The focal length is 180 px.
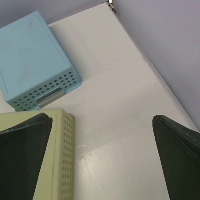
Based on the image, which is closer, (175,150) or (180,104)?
(175,150)

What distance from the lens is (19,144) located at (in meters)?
0.098

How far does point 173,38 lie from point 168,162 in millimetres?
411

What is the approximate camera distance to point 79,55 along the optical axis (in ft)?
1.883

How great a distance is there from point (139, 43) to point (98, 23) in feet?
0.532

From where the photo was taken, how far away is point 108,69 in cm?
53.7

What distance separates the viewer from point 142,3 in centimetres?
51.7

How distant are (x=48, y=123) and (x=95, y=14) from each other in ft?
2.007

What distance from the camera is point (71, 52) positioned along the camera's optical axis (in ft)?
1.916

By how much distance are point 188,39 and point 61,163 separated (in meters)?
0.385

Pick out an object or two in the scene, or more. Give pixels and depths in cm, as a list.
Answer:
- green container (57, 170): 35.5 cm

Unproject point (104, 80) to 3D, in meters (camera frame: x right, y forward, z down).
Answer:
(0.013, 0.516, -0.057)

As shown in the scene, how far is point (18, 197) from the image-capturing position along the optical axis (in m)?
0.097

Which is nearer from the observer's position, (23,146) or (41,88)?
(23,146)

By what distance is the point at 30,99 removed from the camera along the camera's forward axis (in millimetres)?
468

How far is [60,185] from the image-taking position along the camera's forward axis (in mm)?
347

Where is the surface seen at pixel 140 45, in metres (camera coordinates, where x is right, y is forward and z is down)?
(0.140, 0.603, -0.187)

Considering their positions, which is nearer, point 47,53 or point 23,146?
point 23,146
